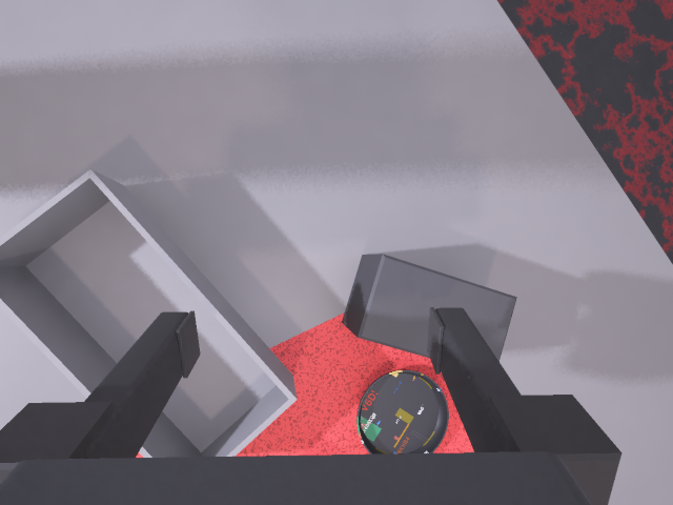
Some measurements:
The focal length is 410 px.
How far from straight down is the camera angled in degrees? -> 9 deg
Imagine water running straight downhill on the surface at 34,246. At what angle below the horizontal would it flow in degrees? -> 90 deg
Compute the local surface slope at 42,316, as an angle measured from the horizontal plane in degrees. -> 90 deg
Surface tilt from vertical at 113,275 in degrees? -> 90 deg
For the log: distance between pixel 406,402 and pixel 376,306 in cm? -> 9.0 cm
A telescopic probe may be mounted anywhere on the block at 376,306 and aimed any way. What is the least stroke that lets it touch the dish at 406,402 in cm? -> 1.5 cm
